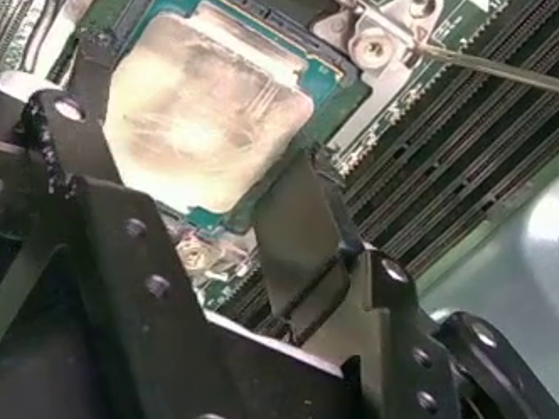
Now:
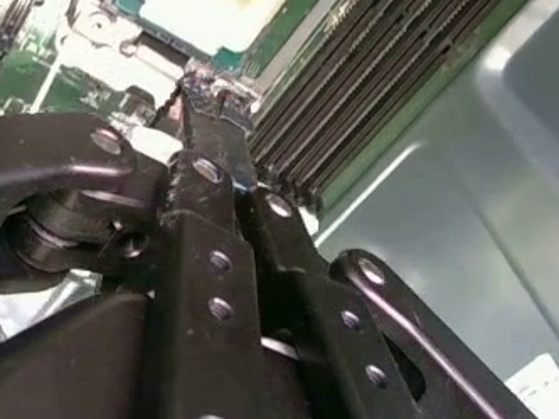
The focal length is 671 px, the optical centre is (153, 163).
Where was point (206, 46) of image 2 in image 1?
[174, 203]
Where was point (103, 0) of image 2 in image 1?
hidden
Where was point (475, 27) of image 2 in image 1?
[527, 180]
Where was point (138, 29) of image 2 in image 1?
hidden
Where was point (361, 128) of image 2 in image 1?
hidden
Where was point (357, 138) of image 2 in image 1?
hidden
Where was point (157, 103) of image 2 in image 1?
hidden
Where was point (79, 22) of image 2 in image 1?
hidden
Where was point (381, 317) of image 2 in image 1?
on the gripper
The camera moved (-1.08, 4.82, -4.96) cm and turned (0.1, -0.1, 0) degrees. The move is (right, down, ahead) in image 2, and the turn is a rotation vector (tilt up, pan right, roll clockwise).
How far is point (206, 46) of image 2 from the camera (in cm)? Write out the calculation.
In image 1: (174, 203)
Lens distortion: small
With the camera's turn undone = (174, 203) rotated by (-0.1, 0.1, 0) degrees = (175, 204)
Shift in y = 204 - 46 = 158 px
Pixels from centre = 204 - 163 = 41 px
Depth = (focal length * move down - pixels from centre * move ahead) / shift = (671 * 4.82 - 41 * (-4.96)) / 158 = (3234.22 - (-203.36)) / 158 = 3437.58 / 158 = 21.8 cm
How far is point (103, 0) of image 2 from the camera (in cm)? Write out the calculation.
In image 1: hidden, so can't triangulate
Depth by eye ≈ 21.0 cm
